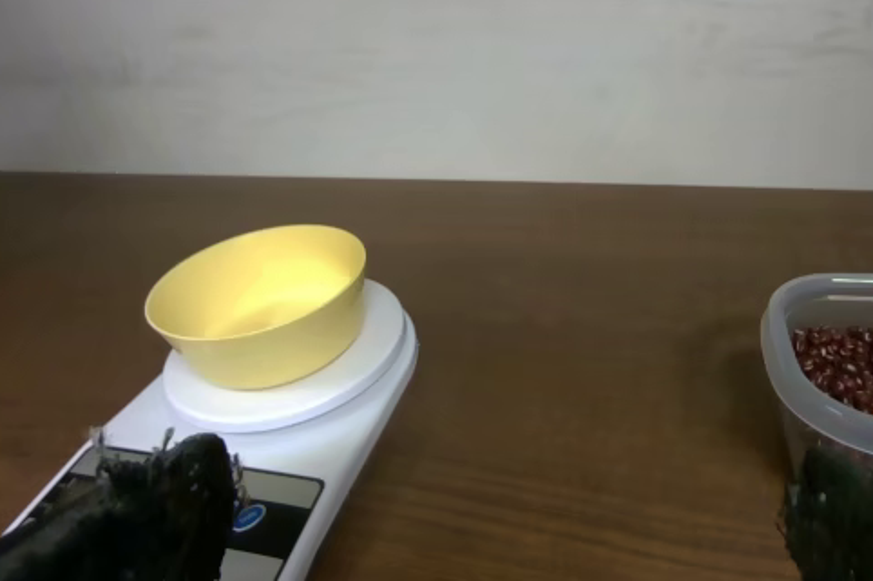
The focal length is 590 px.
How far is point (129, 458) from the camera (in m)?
0.302
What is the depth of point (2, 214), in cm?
68.0
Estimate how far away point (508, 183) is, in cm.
64.4
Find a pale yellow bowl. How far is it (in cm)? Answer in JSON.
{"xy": [256, 306], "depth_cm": 38.2}
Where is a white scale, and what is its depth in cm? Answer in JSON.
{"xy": [299, 428], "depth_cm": 31.2}
